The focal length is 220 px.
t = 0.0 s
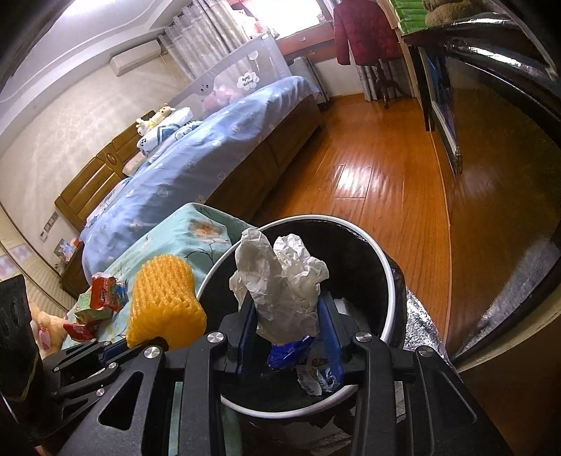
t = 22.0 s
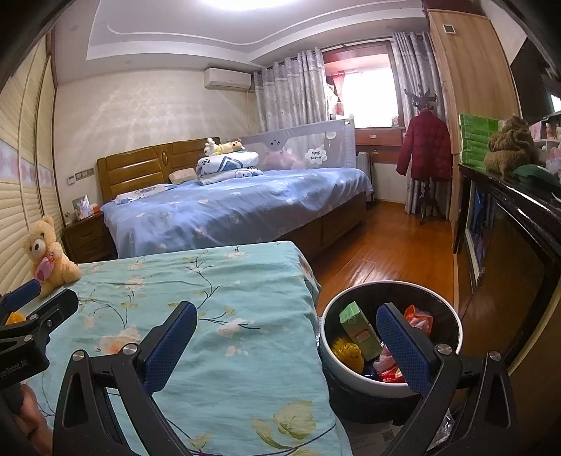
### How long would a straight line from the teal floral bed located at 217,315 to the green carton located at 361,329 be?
It's about 19.4cm.

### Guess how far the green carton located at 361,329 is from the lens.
Roughly 26.3cm.

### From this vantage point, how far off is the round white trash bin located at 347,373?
Depth: 18.3cm.

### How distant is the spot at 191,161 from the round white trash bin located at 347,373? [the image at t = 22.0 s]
276.5cm

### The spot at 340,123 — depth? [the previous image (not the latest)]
148.3cm.

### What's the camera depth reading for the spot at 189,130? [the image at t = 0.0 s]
Estimated at 147.3cm.

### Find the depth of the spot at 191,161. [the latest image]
239.5cm, roughly.

